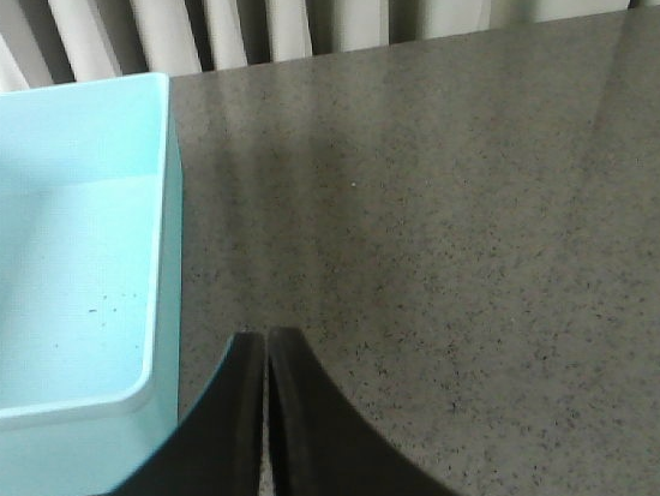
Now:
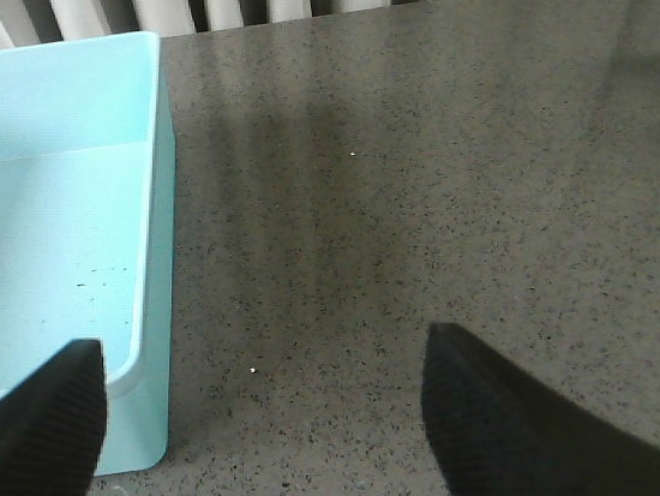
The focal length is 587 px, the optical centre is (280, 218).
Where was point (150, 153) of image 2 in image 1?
[160, 182]
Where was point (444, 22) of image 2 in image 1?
[440, 59]
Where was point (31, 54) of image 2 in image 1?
[46, 95]
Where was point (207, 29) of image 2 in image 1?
[212, 68]
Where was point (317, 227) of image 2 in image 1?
[319, 254]
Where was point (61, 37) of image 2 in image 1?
[74, 78]
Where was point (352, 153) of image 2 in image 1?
[353, 183]
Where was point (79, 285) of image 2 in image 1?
[91, 310]
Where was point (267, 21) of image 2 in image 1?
[270, 59]
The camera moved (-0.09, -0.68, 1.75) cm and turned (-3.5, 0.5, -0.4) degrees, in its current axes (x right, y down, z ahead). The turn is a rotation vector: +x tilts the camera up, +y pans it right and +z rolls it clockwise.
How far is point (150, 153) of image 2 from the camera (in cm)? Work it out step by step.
In image 1: (160, 182)
Lens distortion: small
Corrected for the turn = (160, 182) rotated by (3.5, -0.5, 0.4) degrees = (154, 145)
Disparity in y = 145 - 153 = -8 px, too small to triangulate
Depth ≈ 34.4 cm
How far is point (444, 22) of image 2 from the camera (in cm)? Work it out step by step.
In image 1: (440, 59)
Lens distortion: small
Corrected for the turn = (440, 59) rotated by (3.5, -0.5, 0.4) degrees = (439, 21)
Disparity in x = 439 - 444 = -5 px, too small to triangulate
Depth ≈ 64.1 cm
